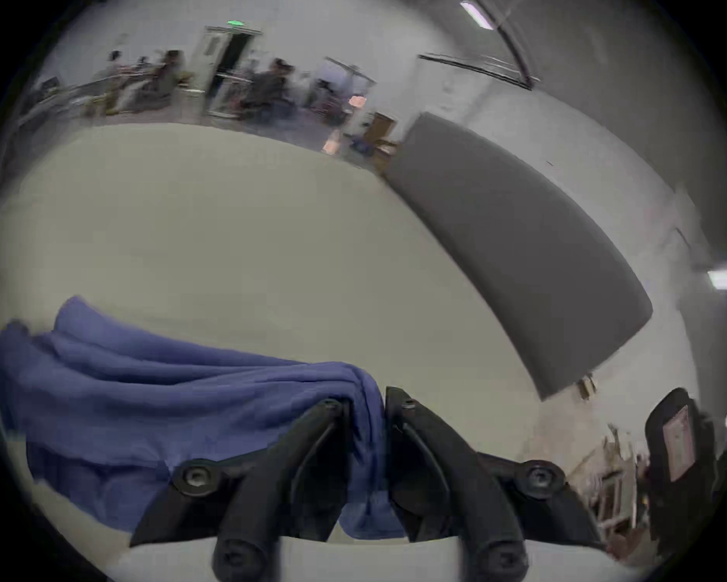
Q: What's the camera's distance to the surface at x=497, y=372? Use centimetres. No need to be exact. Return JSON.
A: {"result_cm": 48}
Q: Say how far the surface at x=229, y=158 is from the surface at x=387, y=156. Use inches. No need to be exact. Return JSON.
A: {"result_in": 166}
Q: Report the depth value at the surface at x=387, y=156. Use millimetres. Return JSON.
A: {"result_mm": 3958}
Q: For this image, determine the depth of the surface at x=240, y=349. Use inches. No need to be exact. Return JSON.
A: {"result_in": 9}
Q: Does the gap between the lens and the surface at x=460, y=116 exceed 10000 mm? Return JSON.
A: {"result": false}
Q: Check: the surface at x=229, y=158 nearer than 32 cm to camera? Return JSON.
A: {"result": false}
